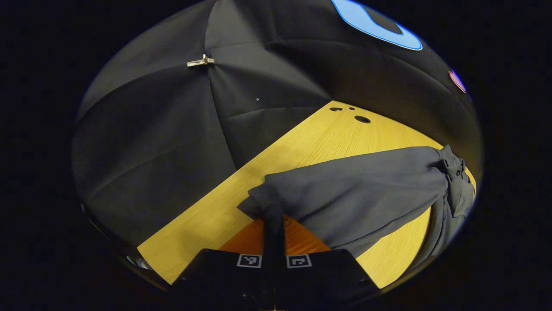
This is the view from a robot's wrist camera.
Find the depth of the spot at pixel <272, 157>. Measure in m. Return JSON.
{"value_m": 0.235}
Which is nearest the camera out of the spot at pixel <168, 118> and the spot at pixel <262, 110>? Return JSON.
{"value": "spot at pixel <168, 118>"}
What's the z-distance of the spot at pixel <261, 200> from the camera in m? Return JSON.
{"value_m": 0.156}
Estimate depth: the spot at pixel <358, 147>. Measure in m. Return JSON.
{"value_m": 0.246}
